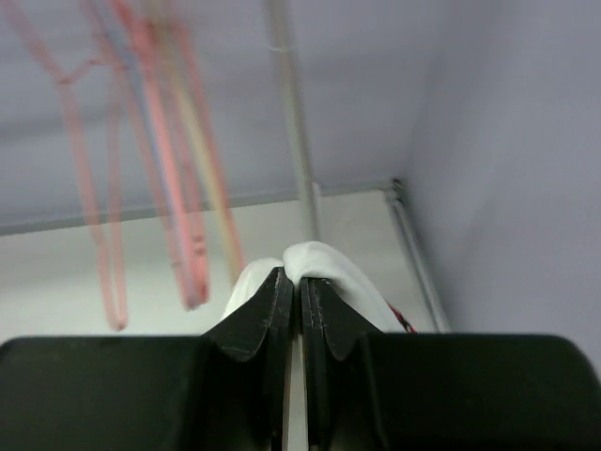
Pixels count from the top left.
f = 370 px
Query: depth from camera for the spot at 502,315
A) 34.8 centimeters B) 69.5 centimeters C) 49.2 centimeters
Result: C
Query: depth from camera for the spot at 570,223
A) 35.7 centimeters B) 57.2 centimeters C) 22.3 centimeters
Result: A
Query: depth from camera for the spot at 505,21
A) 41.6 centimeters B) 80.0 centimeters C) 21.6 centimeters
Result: A
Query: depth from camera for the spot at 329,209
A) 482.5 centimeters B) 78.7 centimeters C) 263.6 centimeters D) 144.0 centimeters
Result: B
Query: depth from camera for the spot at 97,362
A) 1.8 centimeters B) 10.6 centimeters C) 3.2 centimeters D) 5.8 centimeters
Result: C
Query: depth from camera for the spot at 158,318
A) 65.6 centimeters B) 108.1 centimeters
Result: A
